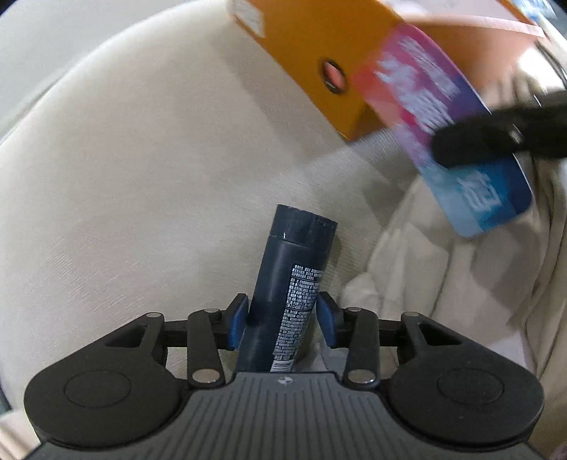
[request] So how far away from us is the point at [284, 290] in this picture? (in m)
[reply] 0.129 m
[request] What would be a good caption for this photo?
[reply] A black gripper reaches for a dark cylindrical object lying on a pale surface.
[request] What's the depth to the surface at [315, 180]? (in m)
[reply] 0.180 m
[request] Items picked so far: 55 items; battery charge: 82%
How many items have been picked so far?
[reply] So far, 55 items have been picked.
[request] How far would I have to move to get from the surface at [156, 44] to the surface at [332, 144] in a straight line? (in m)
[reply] 0.252 m
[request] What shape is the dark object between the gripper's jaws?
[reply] It is a long, slim cylinder.
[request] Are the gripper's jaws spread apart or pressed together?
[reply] The gripper's jaws are spread apart, on either side of a dark object.
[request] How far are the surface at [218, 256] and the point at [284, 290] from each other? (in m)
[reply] 0.060 m
